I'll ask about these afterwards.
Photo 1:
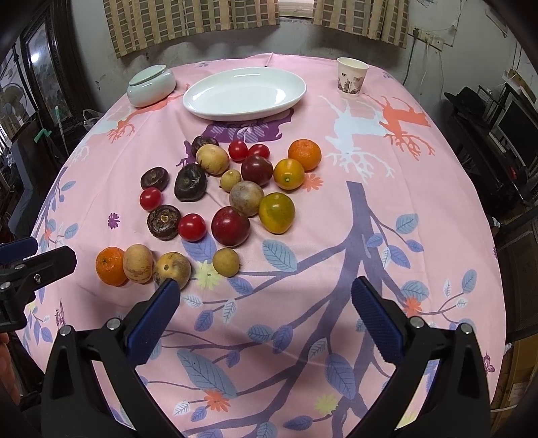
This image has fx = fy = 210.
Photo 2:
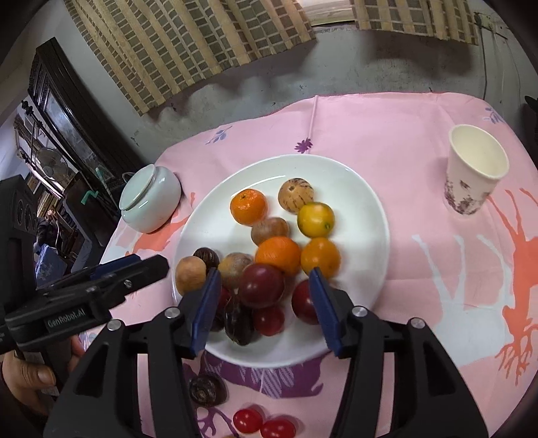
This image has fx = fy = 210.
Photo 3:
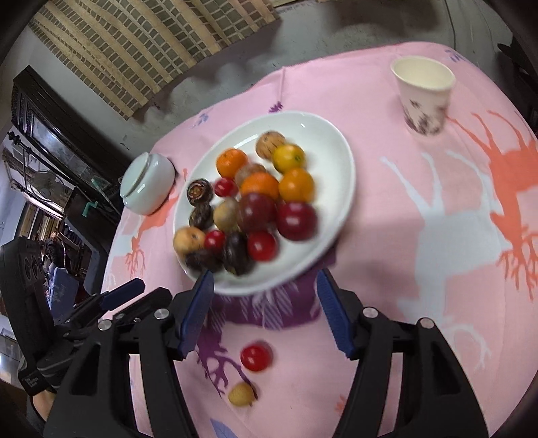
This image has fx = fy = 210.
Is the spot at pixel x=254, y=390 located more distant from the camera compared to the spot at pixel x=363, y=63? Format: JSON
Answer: {"result": false}
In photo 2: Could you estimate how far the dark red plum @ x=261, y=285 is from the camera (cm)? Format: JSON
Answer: {"result_cm": 15.5}
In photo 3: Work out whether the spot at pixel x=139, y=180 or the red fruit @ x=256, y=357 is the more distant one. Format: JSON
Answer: {"result": "spot at pixel x=139, y=180"}
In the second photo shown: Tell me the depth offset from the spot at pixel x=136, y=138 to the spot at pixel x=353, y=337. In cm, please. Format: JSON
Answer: {"result_cm": -103.7}
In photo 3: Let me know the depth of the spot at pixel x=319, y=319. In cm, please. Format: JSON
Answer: {"result_cm": 17.2}
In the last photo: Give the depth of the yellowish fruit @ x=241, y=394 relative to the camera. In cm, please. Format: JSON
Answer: {"result_cm": 15.0}
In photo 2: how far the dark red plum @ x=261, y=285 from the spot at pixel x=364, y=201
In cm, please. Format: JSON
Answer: {"result_cm": 13.5}
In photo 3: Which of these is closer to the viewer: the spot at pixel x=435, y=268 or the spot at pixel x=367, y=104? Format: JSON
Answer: {"result": "spot at pixel x=435, y=268"}
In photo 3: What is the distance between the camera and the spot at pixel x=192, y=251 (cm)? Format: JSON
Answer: {"result_cm": 21.7}
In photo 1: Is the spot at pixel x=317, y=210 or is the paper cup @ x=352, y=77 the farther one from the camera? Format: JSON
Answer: {"result": "paper cup @ x=352, y=77"}
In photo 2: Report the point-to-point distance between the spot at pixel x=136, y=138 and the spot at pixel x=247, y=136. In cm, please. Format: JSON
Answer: {"result_cm": 115.6}
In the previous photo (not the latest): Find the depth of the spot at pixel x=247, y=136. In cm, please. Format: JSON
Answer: {"result_cm": 39.1}
